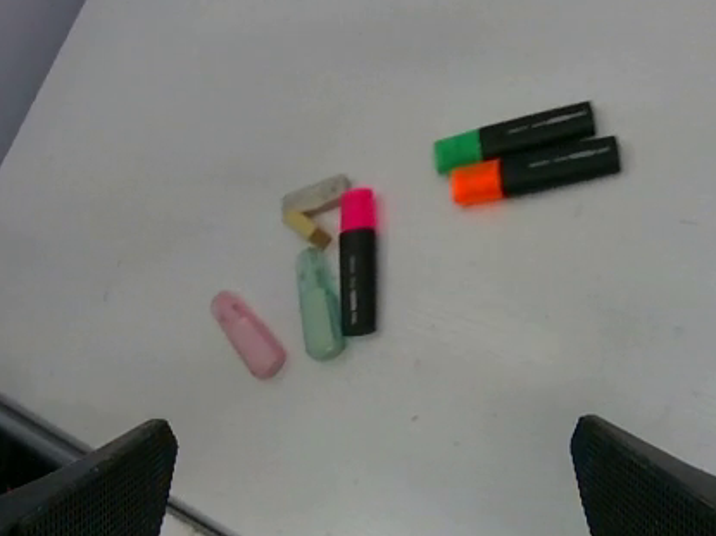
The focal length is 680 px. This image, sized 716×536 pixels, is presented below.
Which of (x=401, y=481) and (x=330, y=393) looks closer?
(x=401, y=481)

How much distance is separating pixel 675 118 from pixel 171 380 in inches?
15.45

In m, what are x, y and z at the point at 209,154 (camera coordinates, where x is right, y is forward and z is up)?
(-0.128, 0.601, 0.097)

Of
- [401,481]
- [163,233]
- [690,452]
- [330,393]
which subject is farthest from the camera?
[163,233]

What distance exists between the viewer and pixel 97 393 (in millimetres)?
554

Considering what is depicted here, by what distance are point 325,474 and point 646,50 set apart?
0.337 m

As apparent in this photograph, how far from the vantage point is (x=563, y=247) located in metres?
0.408

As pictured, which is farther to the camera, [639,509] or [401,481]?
[401,481]

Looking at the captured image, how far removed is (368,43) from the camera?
558 millimetres

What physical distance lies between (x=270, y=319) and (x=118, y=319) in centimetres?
16.0

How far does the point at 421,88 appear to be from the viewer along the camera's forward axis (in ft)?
1.681

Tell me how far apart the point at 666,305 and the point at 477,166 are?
5.87 inches

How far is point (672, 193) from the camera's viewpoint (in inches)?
15.33

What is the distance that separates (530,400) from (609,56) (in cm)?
23.1

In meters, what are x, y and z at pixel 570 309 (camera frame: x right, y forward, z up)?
(0.123, 0.391, -0.024)

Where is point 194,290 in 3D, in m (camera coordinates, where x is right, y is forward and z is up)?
(-0.130, 0.545, -0.019)

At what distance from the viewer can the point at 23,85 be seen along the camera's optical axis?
0.820 m

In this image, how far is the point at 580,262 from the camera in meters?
0.399

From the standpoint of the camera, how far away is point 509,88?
474 mm

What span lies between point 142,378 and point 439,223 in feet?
0.871

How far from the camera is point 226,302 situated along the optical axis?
0.513m

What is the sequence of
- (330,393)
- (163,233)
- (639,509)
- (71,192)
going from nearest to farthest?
(639,509) → (330,393) → (163,233) → (71,192)

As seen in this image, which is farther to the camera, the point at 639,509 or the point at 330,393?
the point at 330,393
